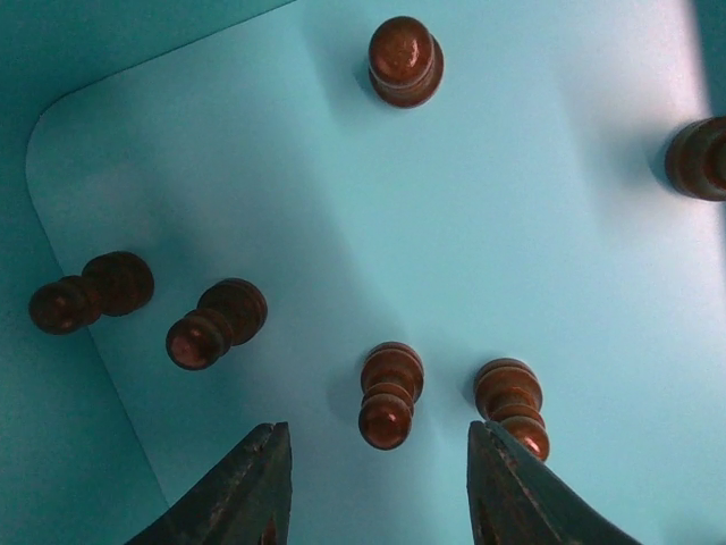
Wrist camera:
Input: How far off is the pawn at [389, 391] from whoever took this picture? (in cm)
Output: Its depth is about 10.3 centimeters.
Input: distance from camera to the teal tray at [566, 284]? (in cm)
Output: It's 11.0 centimeters away.
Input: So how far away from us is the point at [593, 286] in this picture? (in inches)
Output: Around 4.3 inches.
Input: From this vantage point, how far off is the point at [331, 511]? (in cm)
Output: Approximately 13.4 centimeters.
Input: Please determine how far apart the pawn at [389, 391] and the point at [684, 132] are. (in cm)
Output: They're about 8.0 centimeters apart.
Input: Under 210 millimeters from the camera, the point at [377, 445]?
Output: yes
